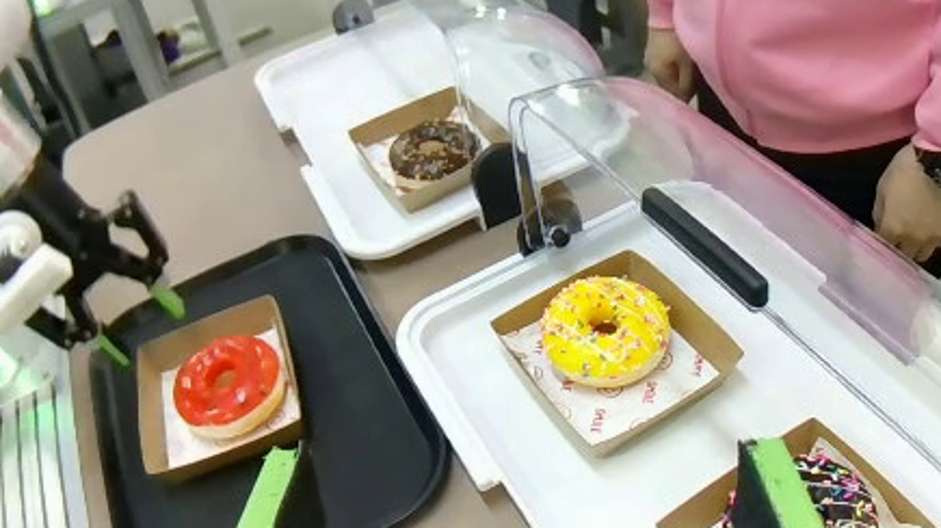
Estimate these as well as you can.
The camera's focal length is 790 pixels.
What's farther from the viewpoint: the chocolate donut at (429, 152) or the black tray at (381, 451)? chocolate donut
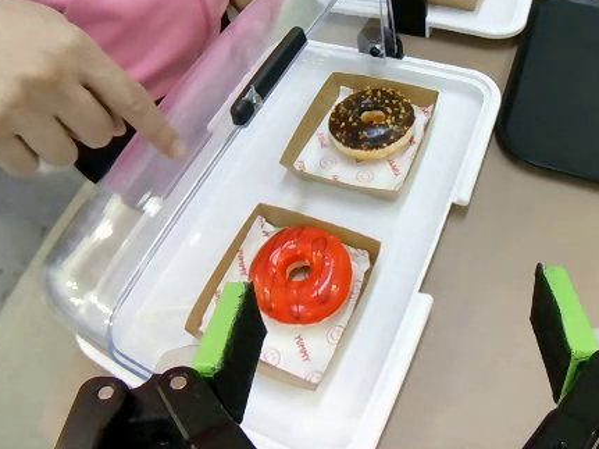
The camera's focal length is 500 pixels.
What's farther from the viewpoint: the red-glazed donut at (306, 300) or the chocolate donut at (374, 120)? chocolate donut
